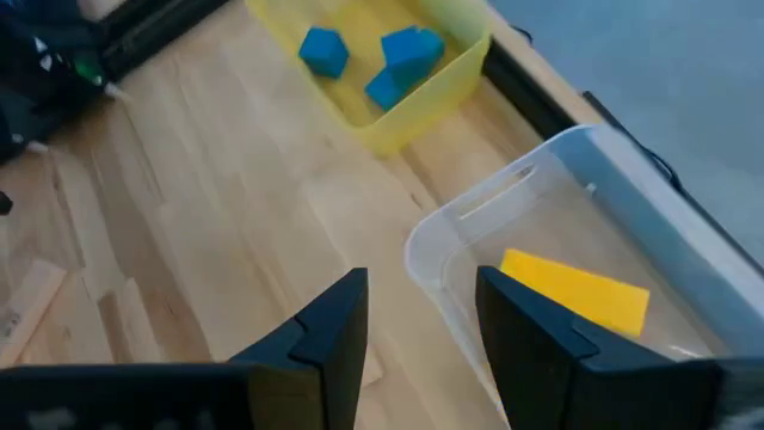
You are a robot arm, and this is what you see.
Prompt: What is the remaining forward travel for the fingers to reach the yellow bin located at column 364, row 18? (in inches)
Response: about 12.9 inches

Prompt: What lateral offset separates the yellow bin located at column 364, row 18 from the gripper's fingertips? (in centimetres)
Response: 3.4 centimetres left

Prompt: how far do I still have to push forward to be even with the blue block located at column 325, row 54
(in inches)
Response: about 10.5 inches

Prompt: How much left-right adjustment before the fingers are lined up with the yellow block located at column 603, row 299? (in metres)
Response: 0.126 metres right

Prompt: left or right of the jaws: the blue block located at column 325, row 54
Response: left

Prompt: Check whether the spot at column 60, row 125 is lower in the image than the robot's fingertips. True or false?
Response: false

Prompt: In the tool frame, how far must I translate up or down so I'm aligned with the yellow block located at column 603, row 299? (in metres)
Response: 0.079 metres down

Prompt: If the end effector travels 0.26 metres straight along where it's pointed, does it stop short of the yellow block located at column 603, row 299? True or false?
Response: false

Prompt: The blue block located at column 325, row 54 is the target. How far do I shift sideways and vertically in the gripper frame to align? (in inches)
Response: 2.6 inches left, 2.7 inches up

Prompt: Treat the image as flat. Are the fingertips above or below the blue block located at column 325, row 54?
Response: below

